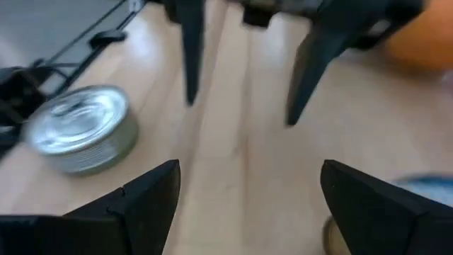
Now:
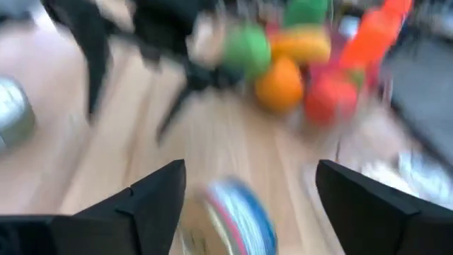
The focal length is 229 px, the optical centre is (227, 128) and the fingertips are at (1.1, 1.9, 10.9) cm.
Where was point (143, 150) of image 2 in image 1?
[258, 139]
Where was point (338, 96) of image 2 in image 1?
out of view
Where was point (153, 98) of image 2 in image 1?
[255, 72]
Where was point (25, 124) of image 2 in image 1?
[130, 128]
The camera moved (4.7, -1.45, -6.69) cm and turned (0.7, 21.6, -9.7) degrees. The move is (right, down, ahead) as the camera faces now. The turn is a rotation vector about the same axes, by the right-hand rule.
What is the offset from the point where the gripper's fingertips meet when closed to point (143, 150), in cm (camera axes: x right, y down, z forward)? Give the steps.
In image 1: (258, 139)
Lens distortion: small
Without the rotation = (258, 139) rotated by (-0.7, -21.6, 9.7) degrees = (168, 140)
Disparity in x = 168 - 143 = 25 px
Pixels from centre = 168 - 227 = -59 px
Depth = (focal length × move right - pixels from centre × move ahead) / disparity = (229 × 4.7 - (-59) × (-6.69)) / 25 = (1076.3 - 394.71) / 25 = 681.59 / 25 = 27.3 cm
Right of the camera = (x - centre x) × depth / focal length = (143 - 227) × 27.3 / 229 = -10.0 cm
Down from the camera = (y - centre y) × depth / focal length = (150 - 128) × 27.3 / 229 = 2.6 cm
From the fingertips = (right, down, depth) - fingertips = (-10.0, 2.6, 27.3) - (1.1, 1.9, 10.9) = (-11.1, 0.7, 16.4) cm
Is that point where the fingertips would close? no
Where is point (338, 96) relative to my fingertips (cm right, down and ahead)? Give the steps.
In image 1: out of view, so can't triangulate
Depth ≈ 31.7 cm
Right of the camera = (x - centre x) × depth / focal length = (338 - 227) × 31.7 / 229 = 15.4 cm
Down from the camera = (y - centre y) × depth / focal length = (96 - 128) × 31.7 / 229 = -4.4 cm
From the fingertips = (right, down, depth) - fingertips = (15.4, -4.4, 31.7) - (1.1, 1.9, 10.9) = (14.3, -6.3, 20.8) cm
Is that point where the fingertips would close? no
